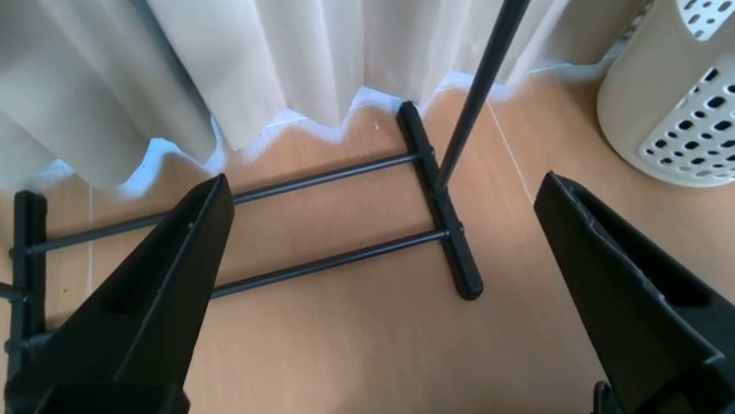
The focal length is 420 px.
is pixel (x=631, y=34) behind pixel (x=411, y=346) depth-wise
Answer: yes
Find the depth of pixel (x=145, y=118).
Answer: 27.7in
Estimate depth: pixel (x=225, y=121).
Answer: 27.4in
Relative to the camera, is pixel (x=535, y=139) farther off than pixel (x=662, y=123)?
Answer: yes
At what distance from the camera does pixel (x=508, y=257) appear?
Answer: 30.2in
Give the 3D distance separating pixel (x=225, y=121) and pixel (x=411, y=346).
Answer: 19.4in
